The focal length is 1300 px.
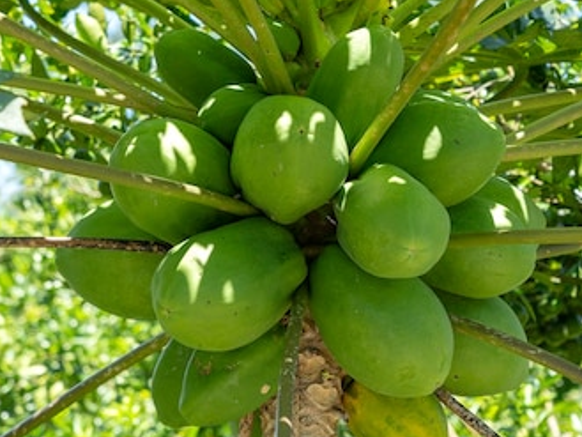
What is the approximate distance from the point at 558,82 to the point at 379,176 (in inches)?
45.3

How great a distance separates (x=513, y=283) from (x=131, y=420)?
9.08 ft

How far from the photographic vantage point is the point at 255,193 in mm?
1705

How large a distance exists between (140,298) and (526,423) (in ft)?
7.84

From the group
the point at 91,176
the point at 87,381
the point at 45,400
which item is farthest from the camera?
the point at 45,400

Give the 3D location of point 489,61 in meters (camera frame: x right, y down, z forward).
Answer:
(0.38, -0.30, 2.51)

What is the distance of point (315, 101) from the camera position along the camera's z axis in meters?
1.76

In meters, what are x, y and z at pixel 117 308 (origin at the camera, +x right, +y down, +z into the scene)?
(-0.25, 0.13, 1.90)

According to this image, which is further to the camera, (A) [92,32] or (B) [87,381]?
(A) [92,32]

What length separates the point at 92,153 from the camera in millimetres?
2960

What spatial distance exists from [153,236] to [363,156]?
1.10 feet

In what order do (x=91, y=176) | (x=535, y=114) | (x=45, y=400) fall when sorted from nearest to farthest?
(x=91, y=176), (x=535, y=114), (x=45, y=400)

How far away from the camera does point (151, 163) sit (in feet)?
5.61

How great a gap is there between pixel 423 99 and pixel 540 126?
0.28m

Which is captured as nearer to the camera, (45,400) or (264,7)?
(264,7)

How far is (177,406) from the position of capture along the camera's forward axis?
1.90 m

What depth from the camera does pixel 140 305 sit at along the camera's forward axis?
1884mm

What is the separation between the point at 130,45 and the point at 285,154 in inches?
74.9

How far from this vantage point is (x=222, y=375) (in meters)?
1.79

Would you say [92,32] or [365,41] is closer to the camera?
[365,41]

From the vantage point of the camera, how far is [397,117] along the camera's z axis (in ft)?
5.89

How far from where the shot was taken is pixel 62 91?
80.8 inches

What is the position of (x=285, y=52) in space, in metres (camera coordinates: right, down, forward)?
(-0.01, -0.26, 2.01)
